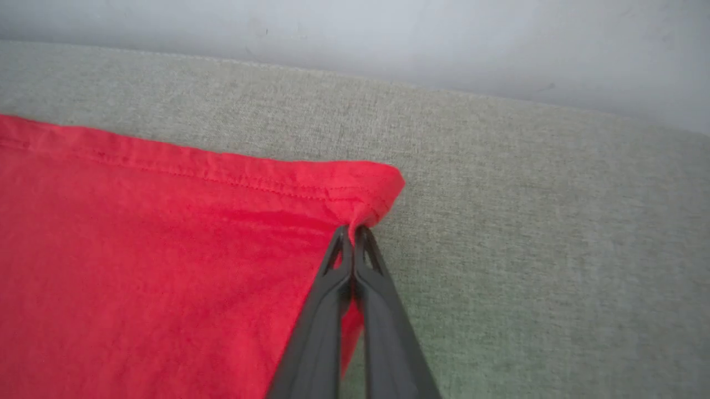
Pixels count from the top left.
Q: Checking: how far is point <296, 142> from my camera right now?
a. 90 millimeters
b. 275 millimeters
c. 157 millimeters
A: c.
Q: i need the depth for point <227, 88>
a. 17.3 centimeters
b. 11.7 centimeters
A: a.
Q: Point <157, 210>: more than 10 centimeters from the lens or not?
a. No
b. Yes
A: b.
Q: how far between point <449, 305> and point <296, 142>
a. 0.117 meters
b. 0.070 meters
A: a.
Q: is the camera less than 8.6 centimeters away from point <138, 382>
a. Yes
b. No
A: b.
